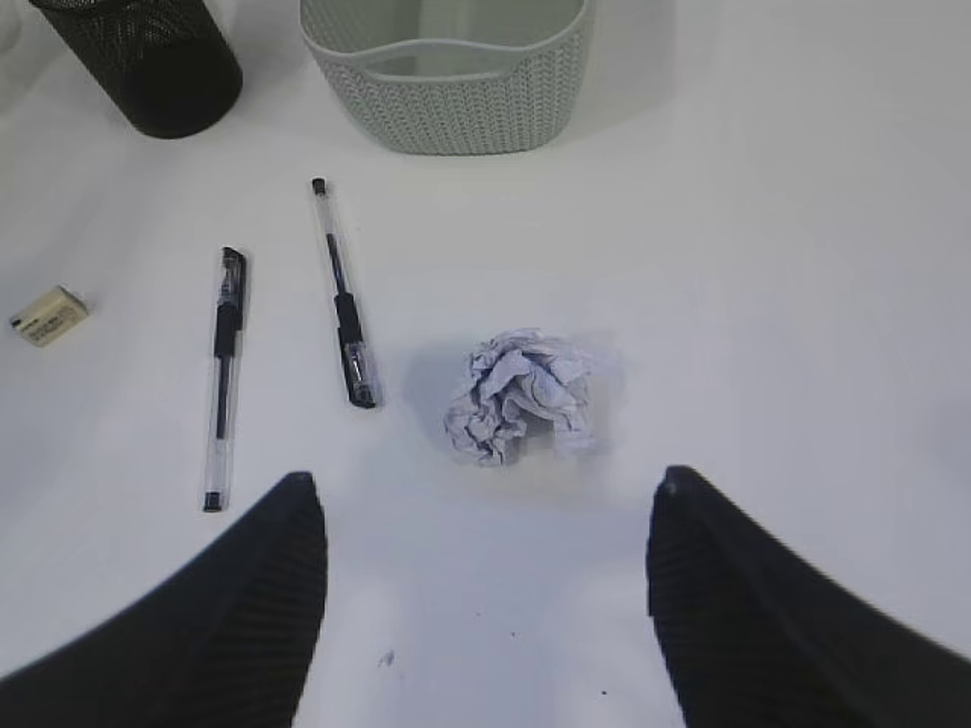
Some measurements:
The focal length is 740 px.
To point right at the basket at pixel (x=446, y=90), I need to shift 12 mm left and 31 mm up.
Along the gripper's pointing direction, the waste paper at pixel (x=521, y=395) lies ahead of the fingertips by 191 mm.
In its own frame, the gripper should go toward the pen holder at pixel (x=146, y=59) by 184 mm left and 39 mm up.
Seen from the camera, the basket lies at a depth of 371 mm.
